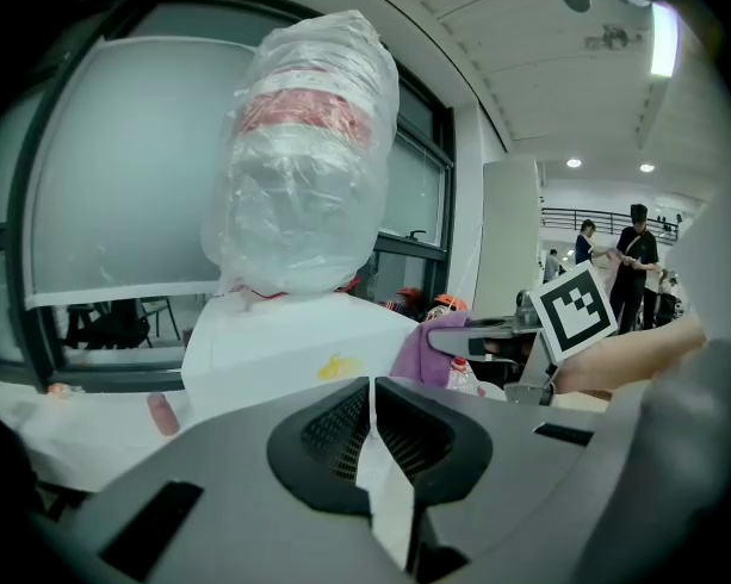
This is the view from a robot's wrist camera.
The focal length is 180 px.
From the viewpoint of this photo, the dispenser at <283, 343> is 153 mm away.
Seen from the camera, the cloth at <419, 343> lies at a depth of 233 mm.
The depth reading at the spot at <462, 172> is 1252 mm.
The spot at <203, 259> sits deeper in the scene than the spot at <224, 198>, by 297 mm.
